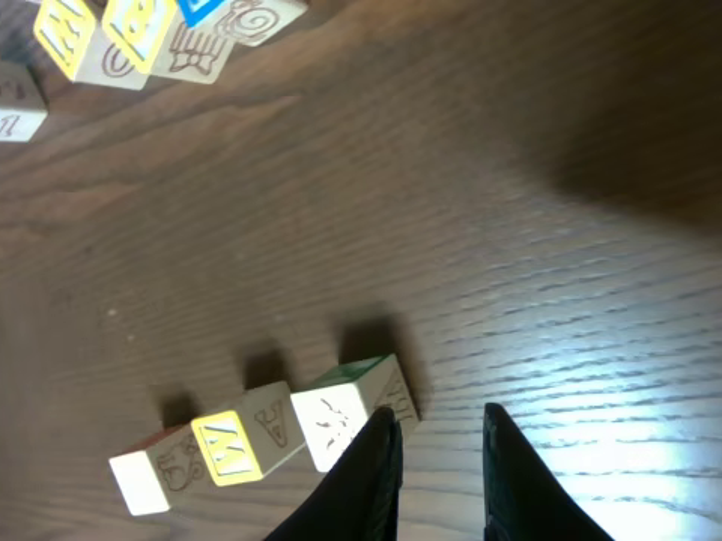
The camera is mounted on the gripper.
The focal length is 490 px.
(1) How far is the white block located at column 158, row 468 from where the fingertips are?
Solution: approx. 186 mm
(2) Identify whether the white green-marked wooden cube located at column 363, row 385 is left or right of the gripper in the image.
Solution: left
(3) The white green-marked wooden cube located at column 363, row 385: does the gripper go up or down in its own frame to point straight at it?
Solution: down
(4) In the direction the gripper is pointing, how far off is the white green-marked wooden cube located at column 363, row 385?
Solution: approx. 60 mm
